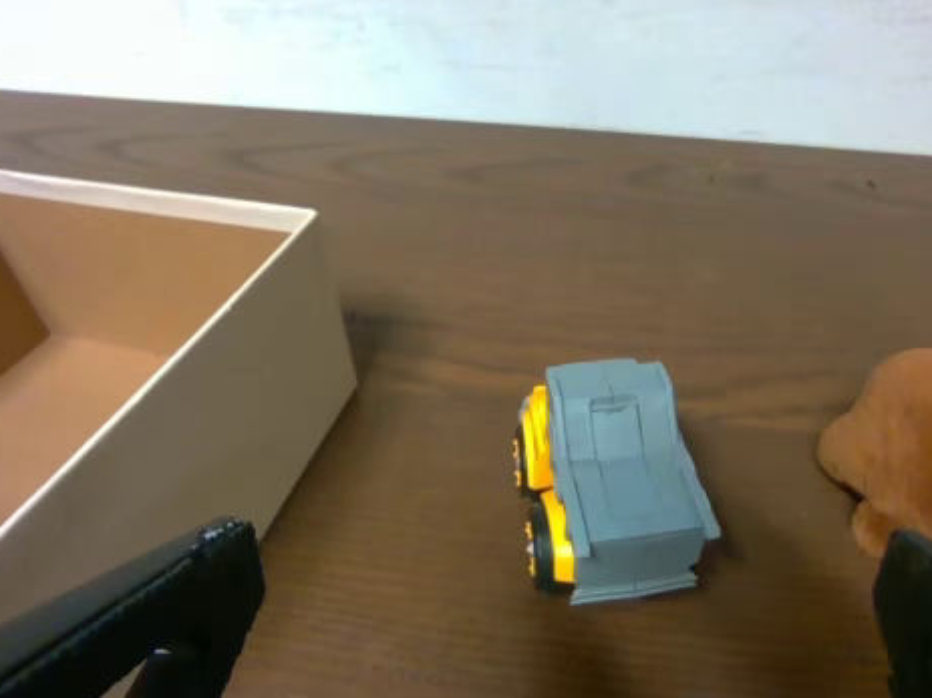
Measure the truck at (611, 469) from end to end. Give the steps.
Real size: about 8.2 cm
Edges: (594, 363), (632, 596)
Apparent size = sqrt((632 - 594)^2 + (596 - 363)^2) = 236 px
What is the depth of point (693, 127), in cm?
58.4
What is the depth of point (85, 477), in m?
0.171
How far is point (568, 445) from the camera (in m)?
0.225
